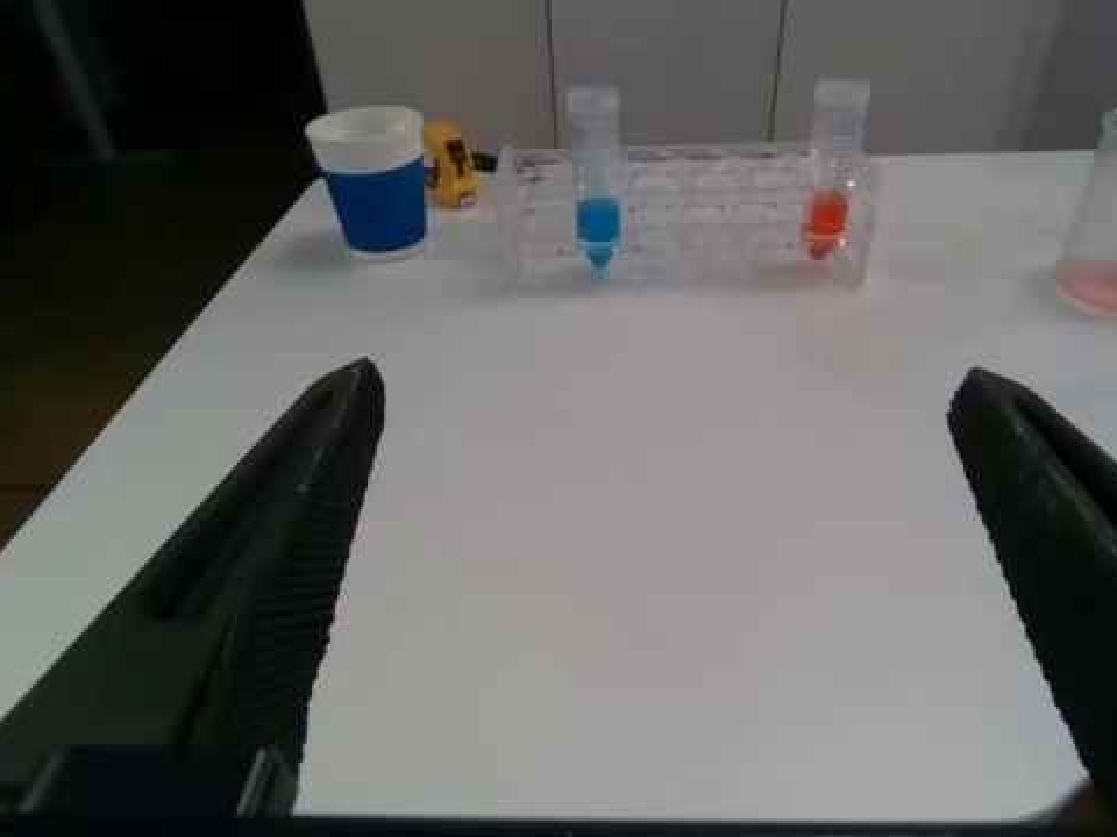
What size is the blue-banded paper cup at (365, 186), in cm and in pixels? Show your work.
Physical size ≈ 10.7 cm
Edge pixels: (363, 107), (368, 258)
Size in pixels = √((368 - 363)² + (258 - 107)²) = 151 px
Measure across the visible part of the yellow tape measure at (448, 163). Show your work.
Physical size ≈ 6.5 cm
Edge pixels: (445, 123), (453, 206)
Size in pixels = √((453 - 445)² + (206 - 123)²) = 83 px
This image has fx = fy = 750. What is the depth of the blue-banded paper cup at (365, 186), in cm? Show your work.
Depth = focal length · physical size / size in pixels = 750 · 10.7 / 151 = 53.1 cm
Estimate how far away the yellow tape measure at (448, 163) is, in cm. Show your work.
Depth = focal length · physical size / size in pixels = 750 · 6.5 / 83 = 58.7 cm
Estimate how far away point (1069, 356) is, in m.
0.413
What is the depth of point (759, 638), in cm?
27.5
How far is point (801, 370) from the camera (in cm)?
41.1
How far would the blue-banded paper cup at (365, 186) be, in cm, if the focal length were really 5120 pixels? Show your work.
Depth = focal length · physical size / size in pixels = 5120 · 10.7 / 151 = 362.8 cm
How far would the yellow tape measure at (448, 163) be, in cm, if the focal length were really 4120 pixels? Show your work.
Depth = focal length · physical size / size in pixels = 4120 · 6.5 / 83 = 322.7 cm
